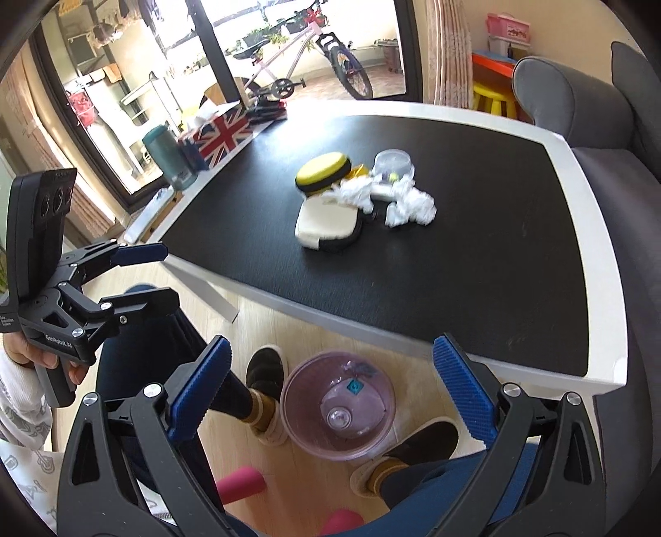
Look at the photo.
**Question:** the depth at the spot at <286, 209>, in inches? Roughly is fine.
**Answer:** The spot at <286, 209> sits about 14 in away.

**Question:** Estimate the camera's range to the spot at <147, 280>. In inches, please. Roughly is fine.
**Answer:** 41 in from the camera.

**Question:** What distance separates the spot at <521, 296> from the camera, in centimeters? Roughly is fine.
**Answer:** Close to 20 cm.

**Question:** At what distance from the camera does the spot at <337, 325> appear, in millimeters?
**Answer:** About 246 mm.

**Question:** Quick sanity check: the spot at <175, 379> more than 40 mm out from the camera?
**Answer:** yes

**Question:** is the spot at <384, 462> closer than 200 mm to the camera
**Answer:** no

